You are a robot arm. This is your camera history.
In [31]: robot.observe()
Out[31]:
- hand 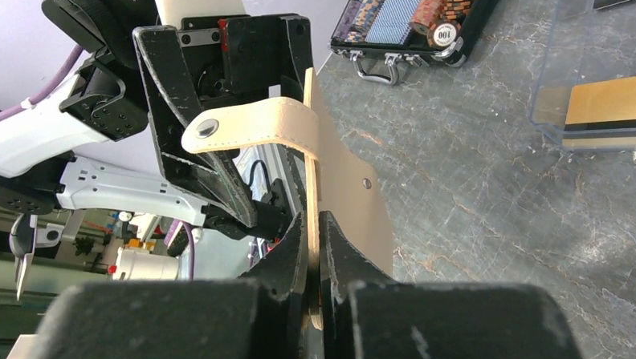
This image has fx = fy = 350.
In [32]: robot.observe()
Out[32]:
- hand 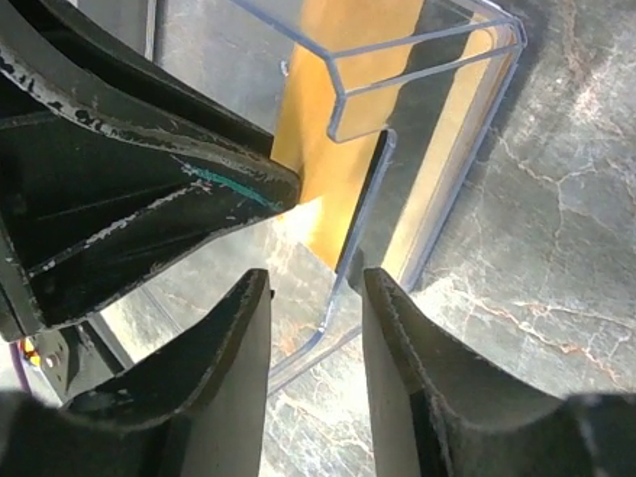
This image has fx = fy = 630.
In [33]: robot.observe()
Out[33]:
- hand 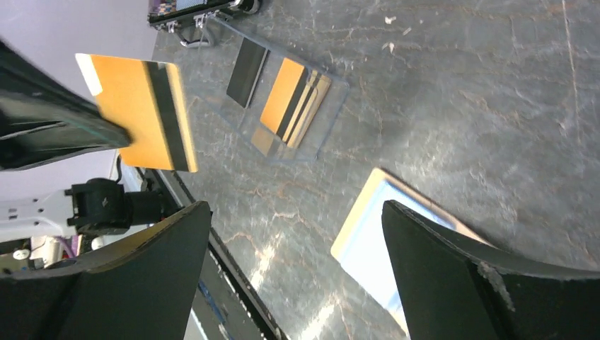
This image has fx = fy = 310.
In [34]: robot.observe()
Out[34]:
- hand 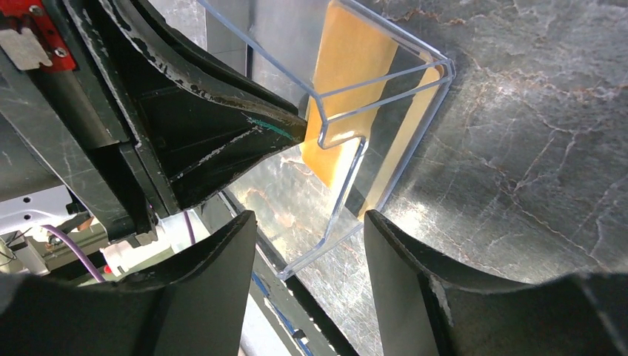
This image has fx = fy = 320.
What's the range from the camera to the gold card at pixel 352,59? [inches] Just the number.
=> 5.6
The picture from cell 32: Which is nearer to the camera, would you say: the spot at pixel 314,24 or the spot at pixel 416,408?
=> spot at pixel 416,408
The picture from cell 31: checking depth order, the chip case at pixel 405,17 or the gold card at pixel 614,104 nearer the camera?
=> gold card
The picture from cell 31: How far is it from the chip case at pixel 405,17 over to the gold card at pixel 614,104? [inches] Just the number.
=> 11.7
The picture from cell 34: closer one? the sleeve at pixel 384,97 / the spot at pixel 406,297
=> spot at pixel 406,297
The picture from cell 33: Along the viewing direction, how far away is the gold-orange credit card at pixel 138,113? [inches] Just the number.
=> 7.5
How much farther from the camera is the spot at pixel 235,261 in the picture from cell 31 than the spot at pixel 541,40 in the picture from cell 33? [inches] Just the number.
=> 21.3
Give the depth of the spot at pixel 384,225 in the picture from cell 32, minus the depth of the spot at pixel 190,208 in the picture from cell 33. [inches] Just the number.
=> 2.3
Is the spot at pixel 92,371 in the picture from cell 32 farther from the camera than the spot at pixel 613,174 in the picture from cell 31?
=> Yes.
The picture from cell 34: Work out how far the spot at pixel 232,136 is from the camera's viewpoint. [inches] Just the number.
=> 5.8
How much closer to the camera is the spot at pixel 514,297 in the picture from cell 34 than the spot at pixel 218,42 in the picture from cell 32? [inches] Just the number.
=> 6.8
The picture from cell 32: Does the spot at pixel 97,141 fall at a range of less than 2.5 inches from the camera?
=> No.
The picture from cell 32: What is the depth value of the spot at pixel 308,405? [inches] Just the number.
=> 9.9
